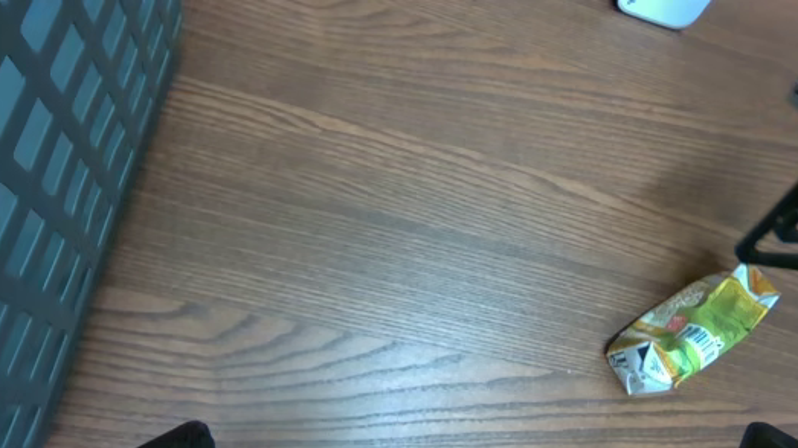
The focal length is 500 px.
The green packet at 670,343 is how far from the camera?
The depth is 34.3cm.
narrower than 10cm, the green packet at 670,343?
yes
